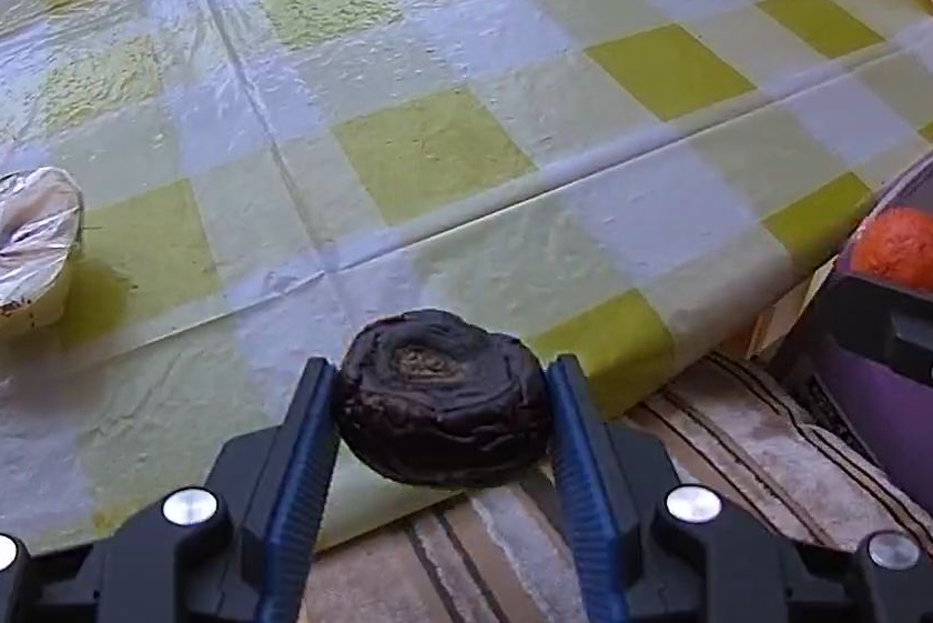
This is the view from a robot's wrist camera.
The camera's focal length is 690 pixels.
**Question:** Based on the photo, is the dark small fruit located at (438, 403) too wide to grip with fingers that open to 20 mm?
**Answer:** yes

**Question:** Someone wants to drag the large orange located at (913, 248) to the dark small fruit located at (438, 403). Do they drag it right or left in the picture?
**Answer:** left

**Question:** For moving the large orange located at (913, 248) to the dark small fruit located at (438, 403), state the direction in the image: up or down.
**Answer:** down

